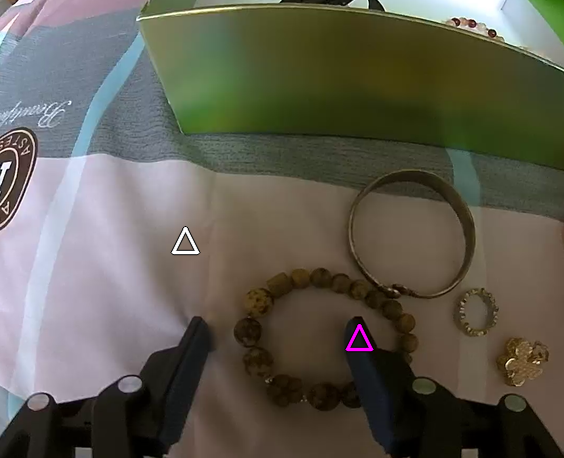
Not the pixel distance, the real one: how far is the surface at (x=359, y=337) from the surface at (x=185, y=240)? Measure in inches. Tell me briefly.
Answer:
roughly 3.2 in
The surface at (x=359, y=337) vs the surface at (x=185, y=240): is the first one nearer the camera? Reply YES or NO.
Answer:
YES.
